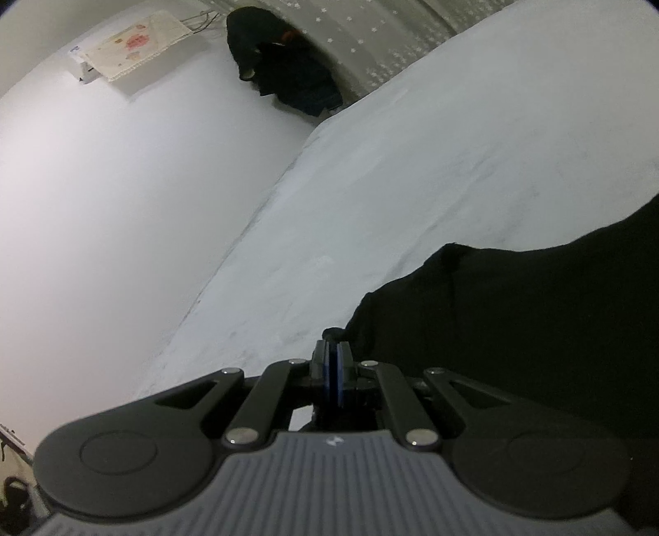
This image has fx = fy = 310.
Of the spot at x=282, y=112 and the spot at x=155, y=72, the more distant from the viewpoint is the spot at x=282, y=112.
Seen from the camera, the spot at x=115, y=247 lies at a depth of 1.31 m.
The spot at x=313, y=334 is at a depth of 0.34 m.
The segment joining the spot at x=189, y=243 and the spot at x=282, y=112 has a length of 1.27 m.
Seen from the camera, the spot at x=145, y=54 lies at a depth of 1.33 m.
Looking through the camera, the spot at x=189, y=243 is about 1.57 m away.
